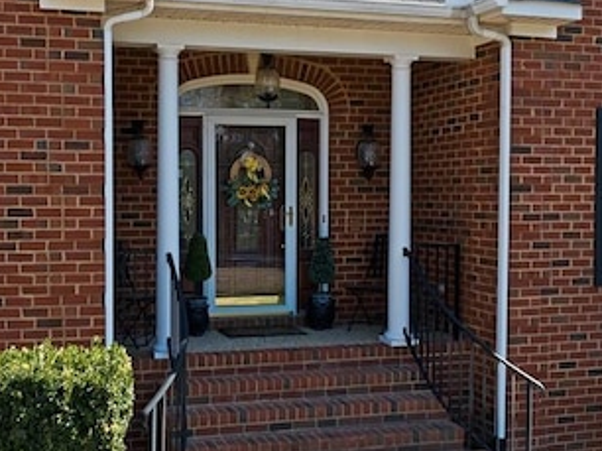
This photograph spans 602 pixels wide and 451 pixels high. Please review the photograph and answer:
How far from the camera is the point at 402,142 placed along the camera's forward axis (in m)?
7.84

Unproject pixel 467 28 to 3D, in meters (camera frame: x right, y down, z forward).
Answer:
(1.39, -1.66, 7.56)

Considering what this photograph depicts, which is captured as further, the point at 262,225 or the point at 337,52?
the point at 262,225

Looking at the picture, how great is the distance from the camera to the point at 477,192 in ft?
25.2

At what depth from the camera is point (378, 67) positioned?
9.09 m

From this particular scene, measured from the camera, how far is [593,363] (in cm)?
761

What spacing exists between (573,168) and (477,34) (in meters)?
1.37

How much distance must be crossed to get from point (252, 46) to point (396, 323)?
268 cm

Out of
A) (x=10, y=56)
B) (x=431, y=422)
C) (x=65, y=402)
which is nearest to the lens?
(x=65, y=402)

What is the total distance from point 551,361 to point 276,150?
133 inches

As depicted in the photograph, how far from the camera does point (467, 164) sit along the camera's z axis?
25.8 ft

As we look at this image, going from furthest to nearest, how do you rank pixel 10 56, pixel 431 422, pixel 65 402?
pixel 431 422 > pixel 10 56 > pixel 65 402

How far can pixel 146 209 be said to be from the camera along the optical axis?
8250 millimetres

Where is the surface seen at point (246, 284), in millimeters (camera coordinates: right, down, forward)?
(-558, 602, 8945)

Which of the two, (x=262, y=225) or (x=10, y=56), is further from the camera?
(x=262, y=225)

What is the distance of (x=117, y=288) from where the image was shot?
8111 mm

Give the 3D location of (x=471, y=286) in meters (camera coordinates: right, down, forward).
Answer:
(1.47, 0.53, 7.76)

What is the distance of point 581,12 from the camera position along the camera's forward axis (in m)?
7.27

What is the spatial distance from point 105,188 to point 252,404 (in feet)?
6.74

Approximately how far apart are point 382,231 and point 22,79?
4.35 m

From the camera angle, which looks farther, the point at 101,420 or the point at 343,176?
the point at 343,176

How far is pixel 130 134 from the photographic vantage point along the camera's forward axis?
812 cm

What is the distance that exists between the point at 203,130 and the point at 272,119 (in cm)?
72
